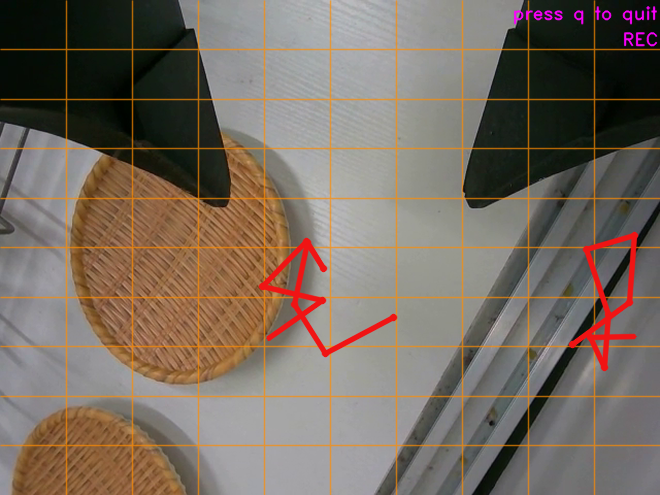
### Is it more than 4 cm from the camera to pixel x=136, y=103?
Yep.

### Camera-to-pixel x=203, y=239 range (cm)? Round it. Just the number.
27

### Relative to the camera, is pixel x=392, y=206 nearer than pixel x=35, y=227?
Yep.

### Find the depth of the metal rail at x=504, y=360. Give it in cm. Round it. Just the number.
25

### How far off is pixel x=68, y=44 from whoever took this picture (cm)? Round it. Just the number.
6

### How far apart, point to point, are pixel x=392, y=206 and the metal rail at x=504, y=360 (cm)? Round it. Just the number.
12

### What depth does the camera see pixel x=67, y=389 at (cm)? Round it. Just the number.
33

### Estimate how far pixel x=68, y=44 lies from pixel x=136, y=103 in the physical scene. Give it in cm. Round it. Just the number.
2

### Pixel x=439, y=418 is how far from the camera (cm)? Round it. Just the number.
25

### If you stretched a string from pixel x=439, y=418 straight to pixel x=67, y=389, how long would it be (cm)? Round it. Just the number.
29

